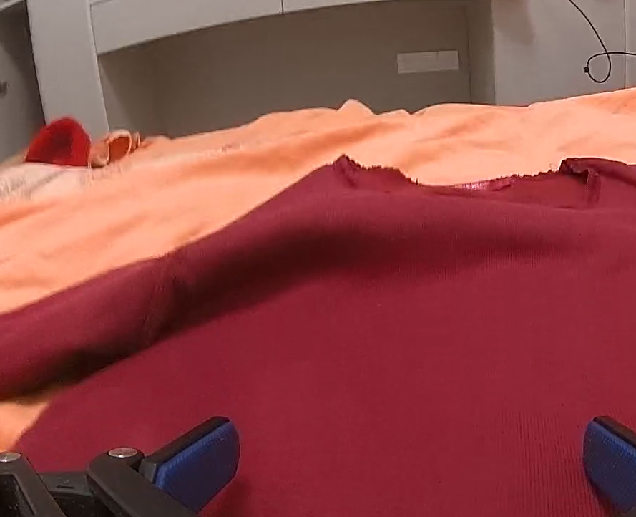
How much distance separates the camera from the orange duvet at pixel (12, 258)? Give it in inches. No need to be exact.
roughly 17 in

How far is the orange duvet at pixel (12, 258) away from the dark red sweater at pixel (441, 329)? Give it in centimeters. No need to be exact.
roughly 39 cm

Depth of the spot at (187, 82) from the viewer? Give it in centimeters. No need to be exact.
roughly 221 cm

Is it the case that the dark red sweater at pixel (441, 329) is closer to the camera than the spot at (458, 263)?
yes

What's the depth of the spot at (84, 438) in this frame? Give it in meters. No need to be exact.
roughly 0.18 m

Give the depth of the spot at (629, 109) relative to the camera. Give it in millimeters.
roughly 531 mm

